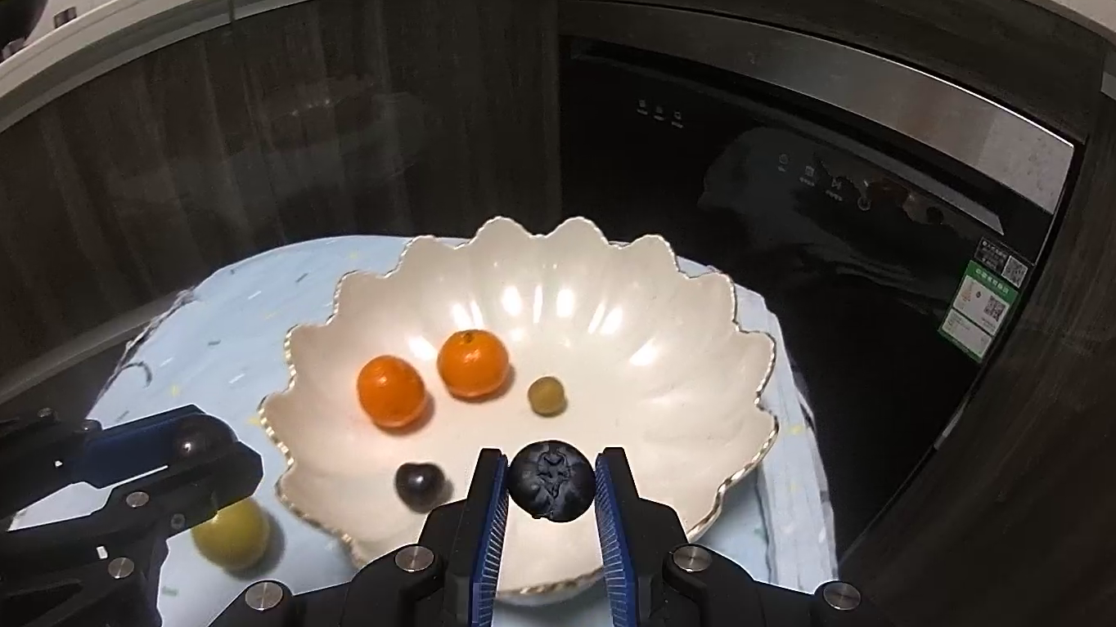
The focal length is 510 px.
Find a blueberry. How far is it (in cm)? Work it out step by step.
Location: (552, 480)
Endpoints: (545, 519), (558, 441)
Size in pixels = sqrt((558 - 545)^2 + (519 - 441)^2) = 79 px
True size ≈ 1.9 cm
Distance = focal length * true size / size in pixels = 510 * 1.9 / 79 = 12.3 cm
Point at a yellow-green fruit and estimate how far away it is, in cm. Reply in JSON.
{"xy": [235, 533], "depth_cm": 21.1}
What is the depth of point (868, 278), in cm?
34.0
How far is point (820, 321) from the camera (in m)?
0.403
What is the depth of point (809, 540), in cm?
22.7
